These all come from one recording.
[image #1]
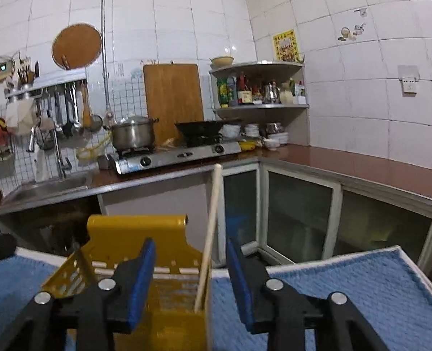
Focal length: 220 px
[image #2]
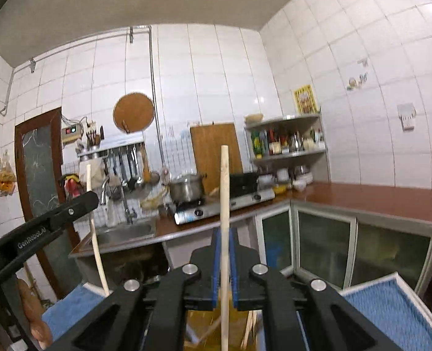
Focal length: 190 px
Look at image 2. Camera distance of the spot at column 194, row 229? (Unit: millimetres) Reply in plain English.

About 1033 mm from the camera.

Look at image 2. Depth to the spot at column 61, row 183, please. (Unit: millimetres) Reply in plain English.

It's 1169 mm away.

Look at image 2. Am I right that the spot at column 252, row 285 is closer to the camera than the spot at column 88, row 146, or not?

Yes

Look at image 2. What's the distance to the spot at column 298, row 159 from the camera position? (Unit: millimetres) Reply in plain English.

Its depth is about 1843 mm.

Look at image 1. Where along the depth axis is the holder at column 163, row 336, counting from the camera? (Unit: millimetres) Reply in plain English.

It's about 136 mm away.

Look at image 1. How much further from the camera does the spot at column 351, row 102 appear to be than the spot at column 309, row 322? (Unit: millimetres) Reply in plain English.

Close to 1162 mm.

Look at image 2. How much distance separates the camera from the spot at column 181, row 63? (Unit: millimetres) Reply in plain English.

Somewhere near 1593 mm.

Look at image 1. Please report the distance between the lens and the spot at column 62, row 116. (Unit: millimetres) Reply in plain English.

Around 1150 mm.

